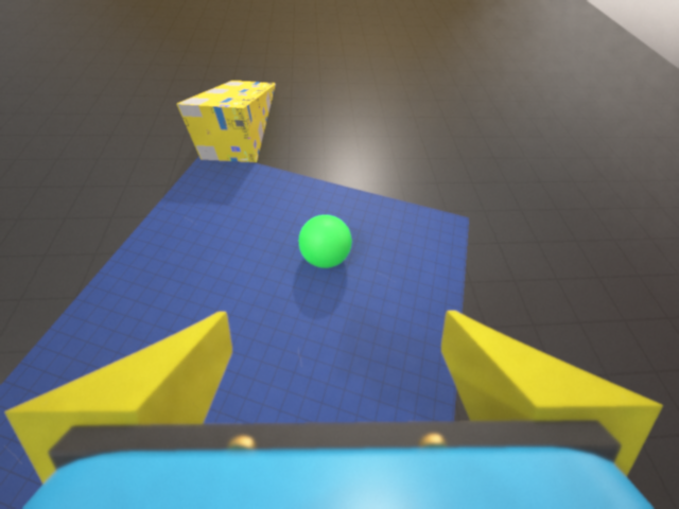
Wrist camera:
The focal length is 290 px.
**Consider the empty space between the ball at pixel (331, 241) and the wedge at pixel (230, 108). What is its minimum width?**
11.0 cm

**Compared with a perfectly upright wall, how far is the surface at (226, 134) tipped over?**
0°

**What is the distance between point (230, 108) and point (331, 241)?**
14.8 cm

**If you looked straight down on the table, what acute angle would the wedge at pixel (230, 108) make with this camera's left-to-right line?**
89°

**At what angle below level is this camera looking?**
58°

